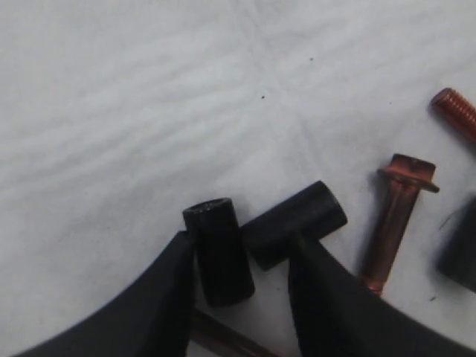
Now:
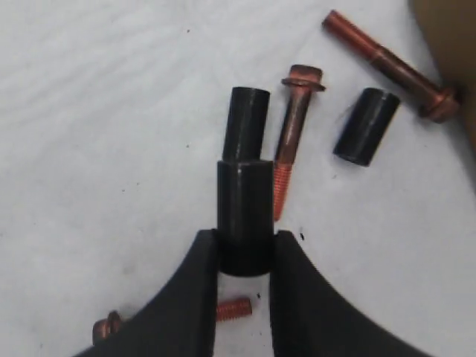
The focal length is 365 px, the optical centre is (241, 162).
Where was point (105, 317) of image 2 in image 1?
out of view
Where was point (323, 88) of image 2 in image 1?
[436, 190]
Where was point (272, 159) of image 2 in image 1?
[353, 267]
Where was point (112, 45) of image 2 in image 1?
[168, 107]
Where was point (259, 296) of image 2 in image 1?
out of view
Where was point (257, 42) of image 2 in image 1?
[348, 118]
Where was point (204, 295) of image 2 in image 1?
on the gripper
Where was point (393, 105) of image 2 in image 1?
out of view
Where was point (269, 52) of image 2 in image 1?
[362, 131]
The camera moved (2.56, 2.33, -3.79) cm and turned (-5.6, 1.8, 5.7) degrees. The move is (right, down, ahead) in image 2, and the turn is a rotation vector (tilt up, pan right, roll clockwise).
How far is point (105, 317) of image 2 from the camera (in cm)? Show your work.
In image 1: out of view, so can't triangulate
Depth by eye: about 18.3 cm
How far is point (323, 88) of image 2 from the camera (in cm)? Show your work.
In image 1: (436, 190)
Lens distortion: small
Corrected for the turn = (436, 190) rotated by (5.6, -1.8, -5.7) degrees = (422, 136)
Shift in x = 422 - 323 = 99 px
Pixels from centre = 422 - 241 = 181 px
Depth = (focal length * move right - pixels from centre * move ahead) / shift = (365 * 2.56 - 181 * (-3.79)) / 99 = (934.4 - (-685.99)) / 99 = 1620.39 / 99 = 16.4 cm
